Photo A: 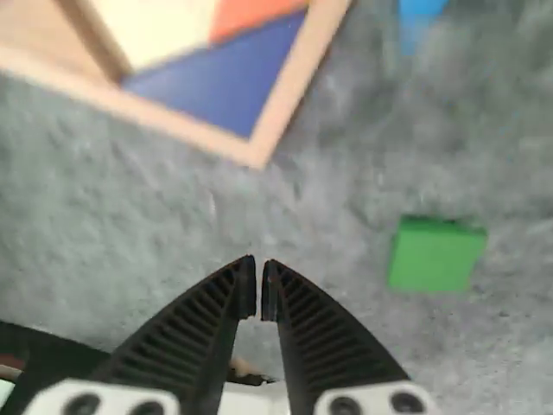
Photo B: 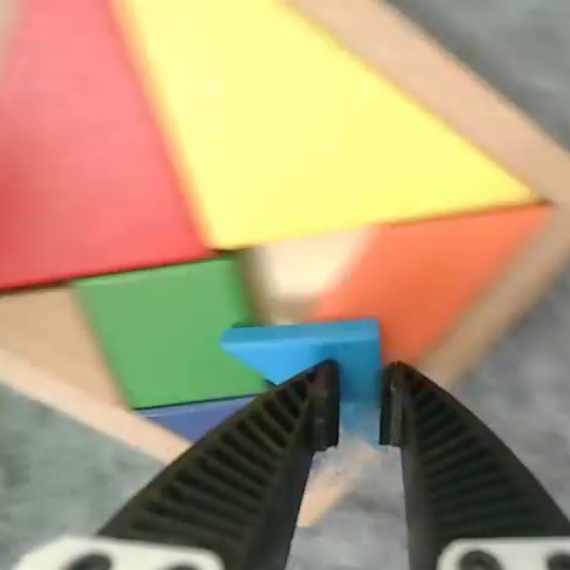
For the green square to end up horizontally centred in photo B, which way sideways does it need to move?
right

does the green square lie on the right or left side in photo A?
right

